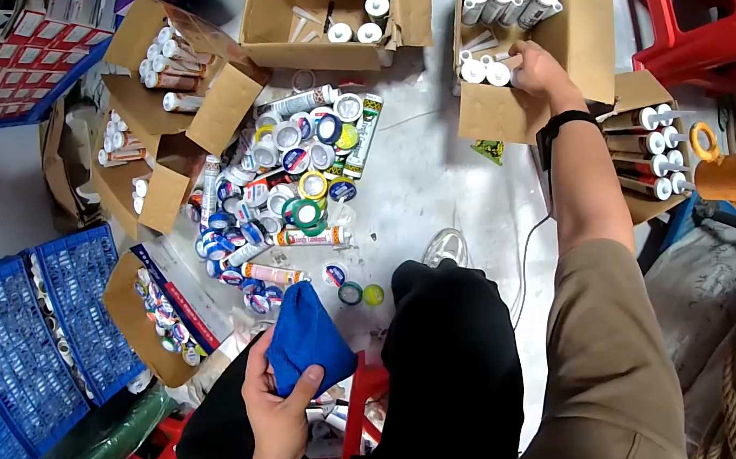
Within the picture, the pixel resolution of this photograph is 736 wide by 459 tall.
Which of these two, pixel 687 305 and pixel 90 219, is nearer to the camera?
pixel 687 305

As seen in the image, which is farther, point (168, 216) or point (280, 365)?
point (168, 216)

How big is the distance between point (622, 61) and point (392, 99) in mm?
669

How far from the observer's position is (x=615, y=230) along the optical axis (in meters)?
0.26

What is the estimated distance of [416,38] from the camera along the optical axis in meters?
0.58

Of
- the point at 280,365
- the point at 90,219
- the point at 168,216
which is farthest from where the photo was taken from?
the point at 90,219

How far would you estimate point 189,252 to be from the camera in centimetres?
102.6

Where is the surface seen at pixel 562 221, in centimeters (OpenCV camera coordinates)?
(21.8, -0.7, 33.0)

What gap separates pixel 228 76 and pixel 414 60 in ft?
1.44

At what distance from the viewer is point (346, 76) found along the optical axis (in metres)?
0.75

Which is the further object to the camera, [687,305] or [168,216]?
[168,216]

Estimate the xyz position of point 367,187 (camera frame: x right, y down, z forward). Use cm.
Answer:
(-0.1, -10.7, 84.6)

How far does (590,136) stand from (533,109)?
0.771 ft

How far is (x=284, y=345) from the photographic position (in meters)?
0.31

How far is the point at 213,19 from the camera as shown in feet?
2.56

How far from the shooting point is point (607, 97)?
46.5 centimetres

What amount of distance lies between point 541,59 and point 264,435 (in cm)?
62.3

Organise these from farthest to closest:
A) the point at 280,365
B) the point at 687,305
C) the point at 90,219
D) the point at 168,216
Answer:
the point at 90,219, the point at 168,216, the point at 687,305, the point at 280,365

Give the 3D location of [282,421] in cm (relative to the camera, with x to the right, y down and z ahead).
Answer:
(-8.8, 18.8, 28.1)

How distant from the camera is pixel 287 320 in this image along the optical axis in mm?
311

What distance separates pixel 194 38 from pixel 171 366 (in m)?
1.10

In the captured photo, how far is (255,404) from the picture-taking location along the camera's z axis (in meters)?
0.29

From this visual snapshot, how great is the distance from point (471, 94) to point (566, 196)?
11.64 inches
